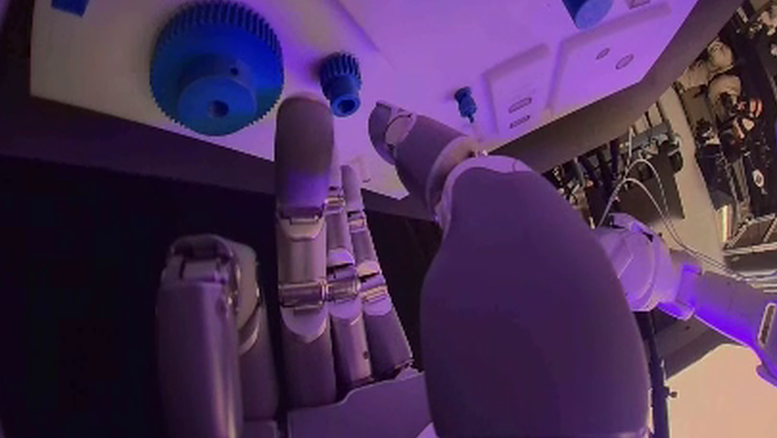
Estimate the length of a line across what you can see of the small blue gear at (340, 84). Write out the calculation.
True span ≈ 2.0 cm
Endpoints: (323, 90), (360, 78)
Span in the image = √((360 − 323)² + (90 − 78)²) = 39 px
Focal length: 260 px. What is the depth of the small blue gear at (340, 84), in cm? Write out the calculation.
Distance = focal length × true span / span in the image = 260 × 2.0 / 39 = 13.3 cm
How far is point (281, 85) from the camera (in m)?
0.10
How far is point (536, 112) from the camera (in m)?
0.25
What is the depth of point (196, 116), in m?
0.08
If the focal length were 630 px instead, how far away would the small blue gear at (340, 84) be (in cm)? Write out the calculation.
Distance = focal length × true span / span in the image = 630 × 2.0 / 39 = 32.3 cm
